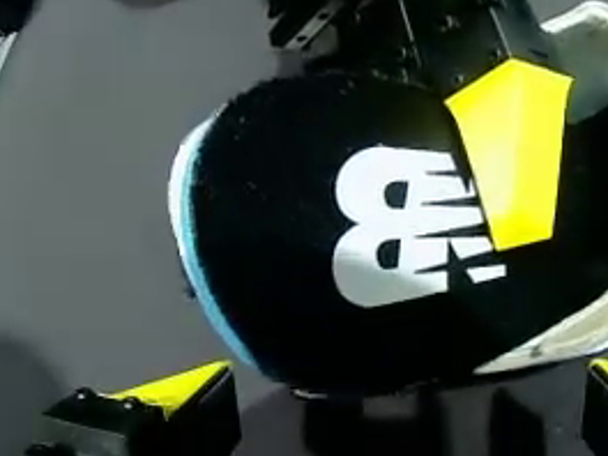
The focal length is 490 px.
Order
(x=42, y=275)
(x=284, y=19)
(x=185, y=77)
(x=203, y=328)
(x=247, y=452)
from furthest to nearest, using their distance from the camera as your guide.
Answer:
(x=185, y=77) → (x=42, y=275) → (x=203, y=328) → (x=247, y=452) → (x=284, y=19)

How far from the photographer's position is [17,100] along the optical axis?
30.4 centimetres

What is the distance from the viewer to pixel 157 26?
0.291 meters

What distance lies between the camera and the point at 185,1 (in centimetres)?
29.4

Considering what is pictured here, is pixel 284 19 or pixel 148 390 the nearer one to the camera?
pixel 148 390

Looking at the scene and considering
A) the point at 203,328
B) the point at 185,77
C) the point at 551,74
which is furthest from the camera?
the point at 185,77

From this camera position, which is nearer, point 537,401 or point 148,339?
point 537,401

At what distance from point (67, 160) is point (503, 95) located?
10.18 inches

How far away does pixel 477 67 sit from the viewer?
9.1 centimetres

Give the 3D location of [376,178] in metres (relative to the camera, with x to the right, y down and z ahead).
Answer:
(0.013, -0.009, 0.089)

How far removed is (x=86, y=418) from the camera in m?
0.076

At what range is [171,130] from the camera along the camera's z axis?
0.842 ft

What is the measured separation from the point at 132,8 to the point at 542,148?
30.8cm

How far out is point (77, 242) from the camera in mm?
247

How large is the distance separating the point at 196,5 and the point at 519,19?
0.252 meters

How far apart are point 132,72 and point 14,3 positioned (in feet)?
0.648

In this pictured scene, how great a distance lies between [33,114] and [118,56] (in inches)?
2.91

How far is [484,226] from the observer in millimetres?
98

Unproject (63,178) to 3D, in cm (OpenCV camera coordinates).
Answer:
(-14.5, -2.6, 26.5)

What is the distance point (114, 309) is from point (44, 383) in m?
0.062

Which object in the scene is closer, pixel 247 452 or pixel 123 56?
pixel 247 452

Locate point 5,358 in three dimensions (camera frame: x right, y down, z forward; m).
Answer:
(-0.175, 0.075, 0.236)

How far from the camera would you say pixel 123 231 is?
0.242 m
